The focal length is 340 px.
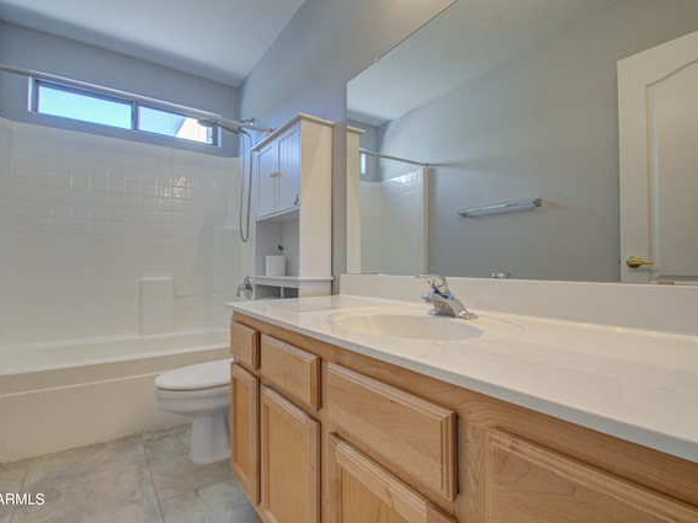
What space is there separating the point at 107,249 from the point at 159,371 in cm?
120

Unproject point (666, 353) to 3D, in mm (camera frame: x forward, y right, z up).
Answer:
(605, 566, -165)

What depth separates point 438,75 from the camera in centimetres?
132

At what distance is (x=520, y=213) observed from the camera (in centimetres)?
104

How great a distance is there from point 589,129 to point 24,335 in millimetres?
3332

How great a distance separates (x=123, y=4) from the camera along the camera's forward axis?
2.20 m

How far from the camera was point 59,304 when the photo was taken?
250cm

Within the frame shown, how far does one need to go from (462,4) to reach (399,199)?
734 mm

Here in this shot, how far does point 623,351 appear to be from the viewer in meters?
0.62

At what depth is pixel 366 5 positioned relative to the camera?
65.7 inches

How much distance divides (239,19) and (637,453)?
2.90 meters

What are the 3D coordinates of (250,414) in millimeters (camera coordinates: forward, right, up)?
(1218, -352, -545)

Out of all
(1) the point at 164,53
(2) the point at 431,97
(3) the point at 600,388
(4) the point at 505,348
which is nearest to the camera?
(3) the point at 600,388

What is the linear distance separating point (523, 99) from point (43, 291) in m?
3.14

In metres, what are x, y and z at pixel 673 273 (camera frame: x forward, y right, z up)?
(0.74, 0.71, -0.03)

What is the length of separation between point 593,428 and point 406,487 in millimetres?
353

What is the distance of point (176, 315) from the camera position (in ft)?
9.66

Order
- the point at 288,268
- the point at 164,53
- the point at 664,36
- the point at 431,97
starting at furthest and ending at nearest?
the point at 164,53, the point at 288,268, the point at 431,97, the point at 664,36

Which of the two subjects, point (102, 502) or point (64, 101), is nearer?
point (102, 502)

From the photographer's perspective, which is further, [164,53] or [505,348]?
[164,53]

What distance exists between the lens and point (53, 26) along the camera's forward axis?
7.95 feet

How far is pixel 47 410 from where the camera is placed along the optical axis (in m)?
1.81

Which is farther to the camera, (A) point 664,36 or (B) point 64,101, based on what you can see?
(B) point 64,101
